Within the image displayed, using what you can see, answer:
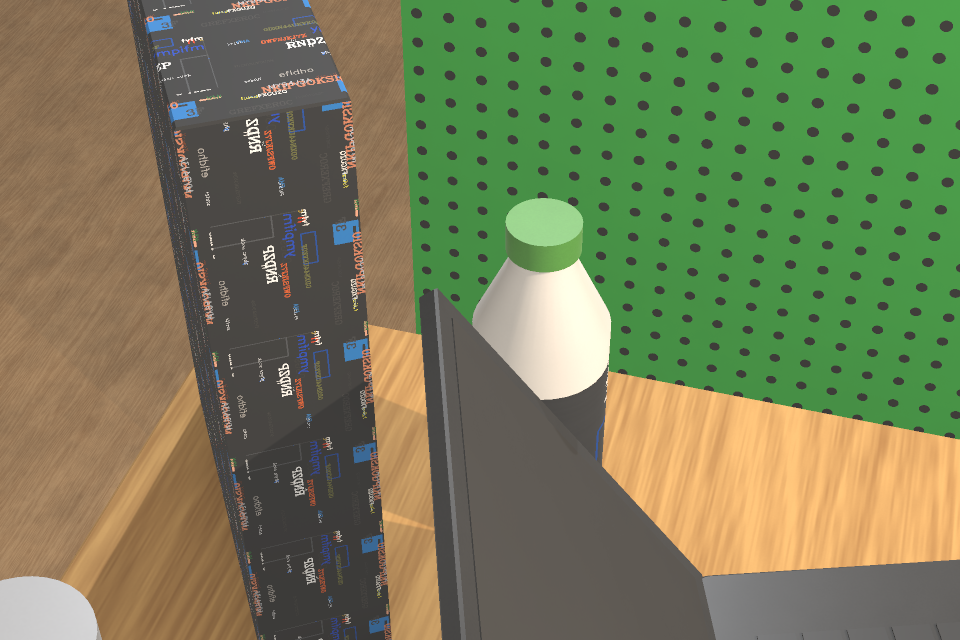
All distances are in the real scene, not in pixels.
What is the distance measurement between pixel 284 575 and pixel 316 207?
0.570 ft

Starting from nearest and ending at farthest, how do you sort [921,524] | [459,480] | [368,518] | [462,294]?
1. [459,480]
2. [368,518]
3. [921,524]
4. [462,294]

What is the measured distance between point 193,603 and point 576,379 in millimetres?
199

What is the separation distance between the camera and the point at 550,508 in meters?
0.535

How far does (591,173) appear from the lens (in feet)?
3.564

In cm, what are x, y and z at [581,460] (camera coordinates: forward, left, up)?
(58.9, -3.9, -5.4)

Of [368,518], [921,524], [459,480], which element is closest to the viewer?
[459,480]

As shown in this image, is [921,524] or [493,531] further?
[921,524]

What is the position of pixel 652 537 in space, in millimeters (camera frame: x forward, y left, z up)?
(623, -70, -89)

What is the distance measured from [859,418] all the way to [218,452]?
658mm

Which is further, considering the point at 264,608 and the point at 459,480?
the point at 264,608

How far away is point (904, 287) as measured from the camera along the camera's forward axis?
1.073 metres

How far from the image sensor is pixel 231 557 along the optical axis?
684 mm

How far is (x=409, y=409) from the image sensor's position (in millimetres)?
753

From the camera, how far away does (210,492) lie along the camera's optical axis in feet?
2.340

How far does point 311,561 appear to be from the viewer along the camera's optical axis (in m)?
0.583

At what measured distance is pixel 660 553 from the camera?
62.2 centimetres

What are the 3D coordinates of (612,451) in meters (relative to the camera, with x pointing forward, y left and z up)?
(0.731, -0.064, -0.063)

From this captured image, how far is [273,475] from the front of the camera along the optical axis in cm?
54.6

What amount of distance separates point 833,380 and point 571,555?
2.168 ft

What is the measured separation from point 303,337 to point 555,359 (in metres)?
0.129

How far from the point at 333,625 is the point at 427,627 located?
5.7cm

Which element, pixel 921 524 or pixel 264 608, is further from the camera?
pixel 921 524
